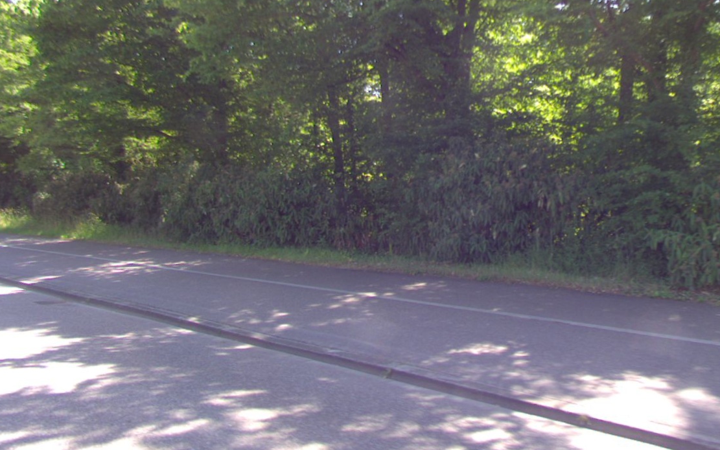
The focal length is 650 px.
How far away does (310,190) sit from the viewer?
16521mm

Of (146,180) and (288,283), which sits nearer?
(288,283)

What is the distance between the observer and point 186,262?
49.1 ft

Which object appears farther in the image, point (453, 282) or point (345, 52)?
point (345, 52)

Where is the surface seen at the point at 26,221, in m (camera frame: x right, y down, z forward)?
(-14.73, -0.21, 31.08)

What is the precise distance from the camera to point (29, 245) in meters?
21.8

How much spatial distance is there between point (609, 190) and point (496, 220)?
2.15 metres

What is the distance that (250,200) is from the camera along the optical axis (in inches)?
681

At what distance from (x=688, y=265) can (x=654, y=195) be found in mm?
1474

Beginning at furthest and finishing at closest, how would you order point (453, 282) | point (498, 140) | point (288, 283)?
point (498, 140) > point (288, 283) > point (453, 282)

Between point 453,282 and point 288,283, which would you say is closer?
point 453,282

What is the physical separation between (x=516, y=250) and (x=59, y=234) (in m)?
19.4

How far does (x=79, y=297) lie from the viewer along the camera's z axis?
11572mm

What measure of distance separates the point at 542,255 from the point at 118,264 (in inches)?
374

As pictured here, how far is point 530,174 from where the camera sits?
36.7 feet

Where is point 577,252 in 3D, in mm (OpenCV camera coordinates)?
(3560, 440, 10291)

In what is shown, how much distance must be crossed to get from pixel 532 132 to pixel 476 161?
274 centimetres

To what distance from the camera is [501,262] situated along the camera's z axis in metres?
11.2

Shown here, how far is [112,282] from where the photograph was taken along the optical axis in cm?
1218

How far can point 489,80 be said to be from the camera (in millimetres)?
15893

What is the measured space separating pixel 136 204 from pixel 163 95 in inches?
151

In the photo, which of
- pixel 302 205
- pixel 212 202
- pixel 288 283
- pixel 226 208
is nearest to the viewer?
pixel 288 283

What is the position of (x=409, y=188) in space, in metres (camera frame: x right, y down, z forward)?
(0.99, -0.68, 12.50)
